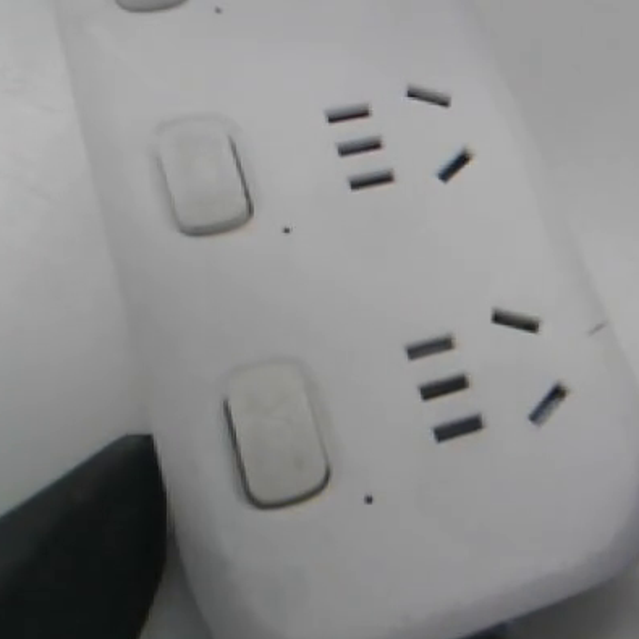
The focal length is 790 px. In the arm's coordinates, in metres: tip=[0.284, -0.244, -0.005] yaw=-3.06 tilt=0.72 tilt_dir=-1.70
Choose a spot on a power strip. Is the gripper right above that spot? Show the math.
Power strip: at (410, 453)
Spot straight below the gripper: (420, 525)
Error right in the picture ≈ -0.005 m
Error up in the picture ≈ 0.007 m
Picture right, in the arm's axes = (cos(yaw), sin(yaw)) = (cos(-3.06), sin(-3.06)) = (-0.997, -0.082)
Picture up, in the arm's axes = (-sin(yaw), cos(yaw)) = (0.082, -0.997)
Move = error right × picture right + error up × picture up = -0.005 × (-0.997, -0.082) + 0.007 × (0.082, -0.997) = (0.006, -0.007) m
Goal = tip + move = (0.284, -0.244) + (0.006, -0.007) = (0.290, -0.251) m
Length of the move = √(0.006² + (-0.007)²) = 0.009 m
Lined up (within 0.02 m)? 0.009 < 0.02, so yes
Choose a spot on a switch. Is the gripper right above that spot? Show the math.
Switch: at (280, 455)
Spot straight below the gripper: (420, 525)
Error right in the picture ≈ -0.022 m
Error up in the picture ≈ 0.007 m
Picture right, in the arm's axes = (cos(yaw), sin(yaw)) = (cos(-3.06), sin(-3.06)) = (-0.997, -0.082)
Picture up, in the arm's axes = (-sin(yaw), cos(yaw)) = (0.082, -0.997)
Move = error right × picture right + error up × picture up = -0.022 × (-0.997, -0.082) + 0.007 × (0.082, -0.997) = (0.023, -0.005) m
Goal = tip + move = (0.284, -0.244) + (0.023, -0.005) = (0.307, -0.249) m
Length of the move = √(0.023² + (-0.005)²) = 0.024 m
Lined up (within 0.02 m)? 0.024 ≥ 0.02, so no
